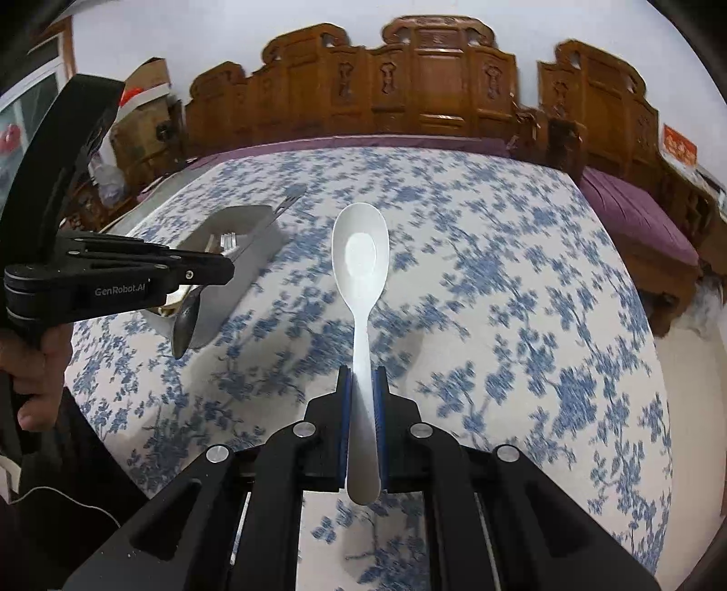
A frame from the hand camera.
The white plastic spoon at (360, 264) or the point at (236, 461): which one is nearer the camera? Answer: The point at (236, 461)
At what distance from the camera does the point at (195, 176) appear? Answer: Approx. 770 mm
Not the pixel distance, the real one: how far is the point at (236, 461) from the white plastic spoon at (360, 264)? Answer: Approx. 114 mm
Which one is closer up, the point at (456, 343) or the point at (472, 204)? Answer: The point at (456, 343)
